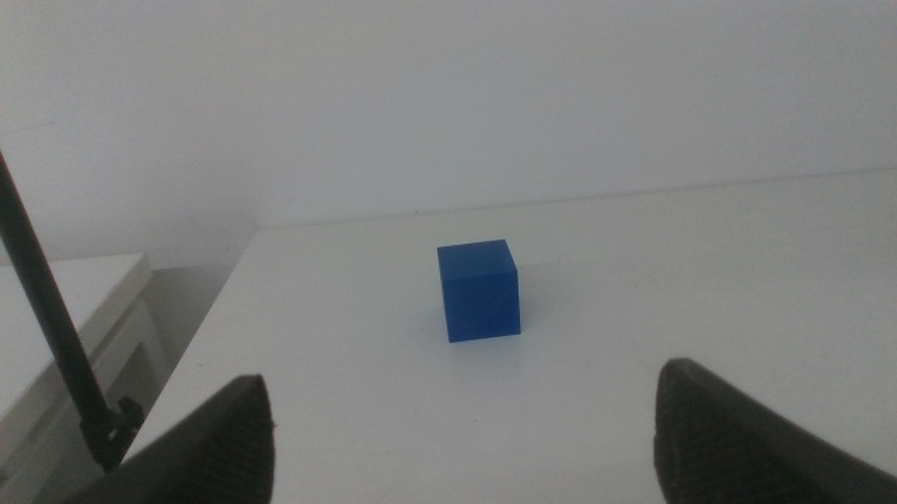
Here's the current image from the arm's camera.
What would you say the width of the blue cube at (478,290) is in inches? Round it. 2 in.
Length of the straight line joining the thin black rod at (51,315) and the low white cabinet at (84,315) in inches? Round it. 5 in.
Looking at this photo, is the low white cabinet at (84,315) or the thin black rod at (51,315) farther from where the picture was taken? The low white cabinet.
